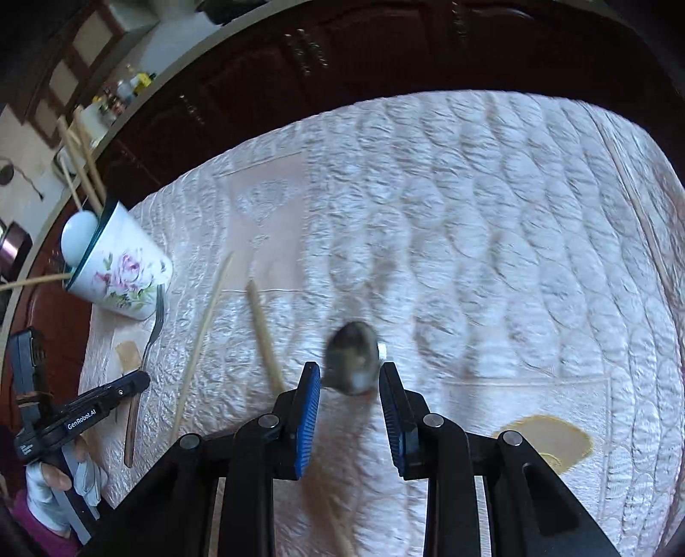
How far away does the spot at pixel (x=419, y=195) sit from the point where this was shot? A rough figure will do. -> About 16 cm
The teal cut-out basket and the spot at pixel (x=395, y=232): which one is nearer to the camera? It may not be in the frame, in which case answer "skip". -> skip
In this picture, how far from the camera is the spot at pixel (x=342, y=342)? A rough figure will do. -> About 14 cm
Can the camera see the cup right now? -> Yes
